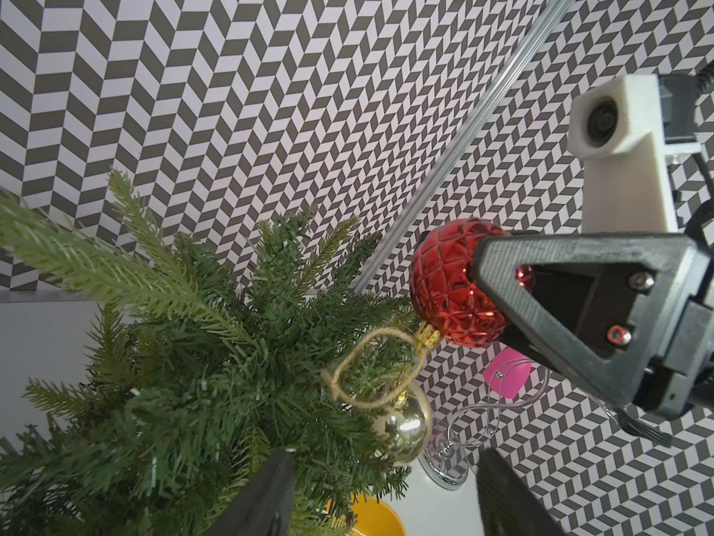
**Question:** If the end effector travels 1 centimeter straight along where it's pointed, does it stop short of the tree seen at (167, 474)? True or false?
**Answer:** true

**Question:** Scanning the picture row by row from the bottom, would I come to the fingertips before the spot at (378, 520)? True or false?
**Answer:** false

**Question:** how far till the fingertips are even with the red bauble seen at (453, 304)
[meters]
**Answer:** around 0.049 meters

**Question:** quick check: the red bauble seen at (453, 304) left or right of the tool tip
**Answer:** right

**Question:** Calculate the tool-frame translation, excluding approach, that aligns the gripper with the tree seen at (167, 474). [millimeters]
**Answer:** left by 85 millimeters, then down by 52 millimeters

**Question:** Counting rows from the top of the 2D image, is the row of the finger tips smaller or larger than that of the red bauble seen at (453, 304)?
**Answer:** larger

